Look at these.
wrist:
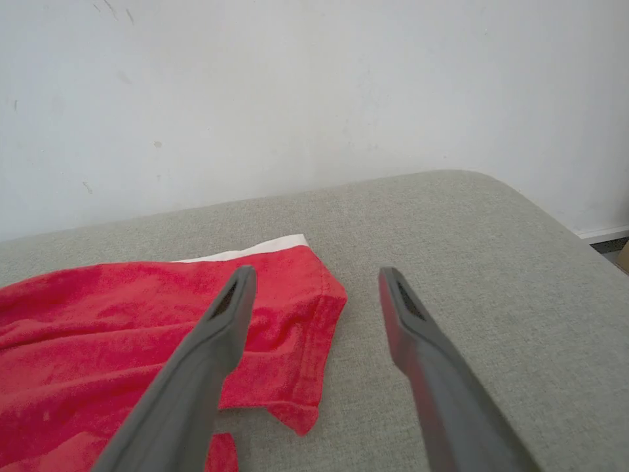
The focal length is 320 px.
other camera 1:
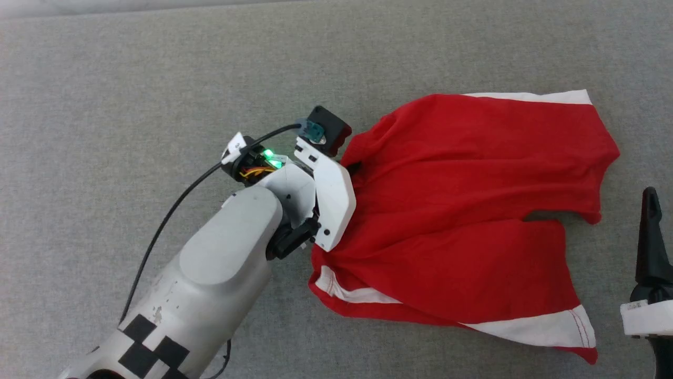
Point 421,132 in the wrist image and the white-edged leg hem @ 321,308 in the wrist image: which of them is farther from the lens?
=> Point 421,132 in the wrist image.
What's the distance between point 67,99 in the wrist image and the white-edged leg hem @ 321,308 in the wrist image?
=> 0.423 m.
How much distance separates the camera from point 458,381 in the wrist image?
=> 0.069 m.
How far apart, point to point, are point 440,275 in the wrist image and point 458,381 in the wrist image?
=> 0.193 m.
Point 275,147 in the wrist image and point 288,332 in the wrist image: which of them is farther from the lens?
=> Point 275,147 in the wrist image.
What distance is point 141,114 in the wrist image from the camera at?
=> 0.417 m.
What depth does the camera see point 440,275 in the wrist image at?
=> 0.250 m.
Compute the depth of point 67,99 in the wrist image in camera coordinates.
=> 0.393 m.
